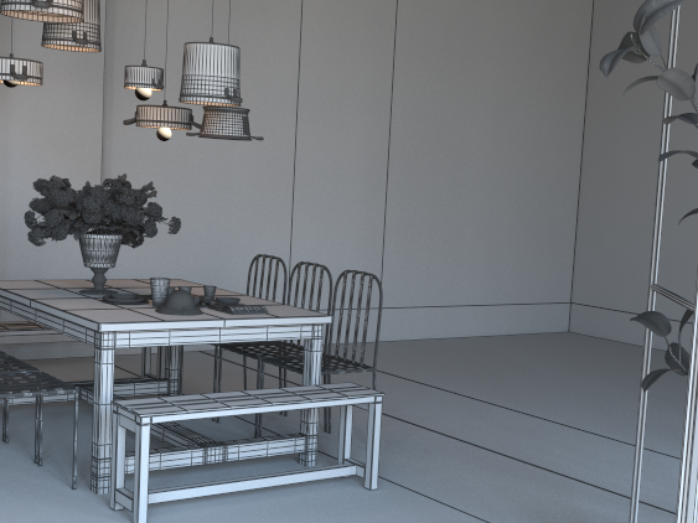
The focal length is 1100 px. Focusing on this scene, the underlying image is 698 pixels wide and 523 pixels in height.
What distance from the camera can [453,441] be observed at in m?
6.37

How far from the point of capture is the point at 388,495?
17.1ft

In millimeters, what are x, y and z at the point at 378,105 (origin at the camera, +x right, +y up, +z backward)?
(273, 1401, -9985)

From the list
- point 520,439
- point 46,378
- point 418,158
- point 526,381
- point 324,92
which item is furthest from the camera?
point 418,158

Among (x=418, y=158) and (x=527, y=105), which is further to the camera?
(x=527, y=105)

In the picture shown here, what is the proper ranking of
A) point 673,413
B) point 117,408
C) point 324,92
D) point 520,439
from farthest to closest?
point 324,92 → point 673,413 → point 520,439 → point 117,408

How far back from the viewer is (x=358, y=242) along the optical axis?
10.00 m

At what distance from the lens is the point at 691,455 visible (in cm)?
327

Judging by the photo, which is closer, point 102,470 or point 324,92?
point 102,470

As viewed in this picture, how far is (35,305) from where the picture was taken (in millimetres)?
5610

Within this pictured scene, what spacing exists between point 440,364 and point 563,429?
232cm

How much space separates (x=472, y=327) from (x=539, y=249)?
1160mm

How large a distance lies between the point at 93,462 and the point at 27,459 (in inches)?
27.3

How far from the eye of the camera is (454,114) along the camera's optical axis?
34.4ft

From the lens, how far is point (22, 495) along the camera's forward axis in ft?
16.4

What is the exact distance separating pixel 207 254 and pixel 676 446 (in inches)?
168

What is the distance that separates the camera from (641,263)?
35.5ft

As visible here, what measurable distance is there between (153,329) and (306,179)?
15.4 feet

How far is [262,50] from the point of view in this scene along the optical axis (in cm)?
927

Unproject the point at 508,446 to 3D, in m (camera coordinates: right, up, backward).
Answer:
(0.93, -1.08, -6.31)

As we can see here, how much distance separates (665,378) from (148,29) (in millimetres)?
5003

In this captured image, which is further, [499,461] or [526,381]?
[526,381]

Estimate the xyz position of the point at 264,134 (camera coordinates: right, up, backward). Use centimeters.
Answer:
(-70, 106, -936)
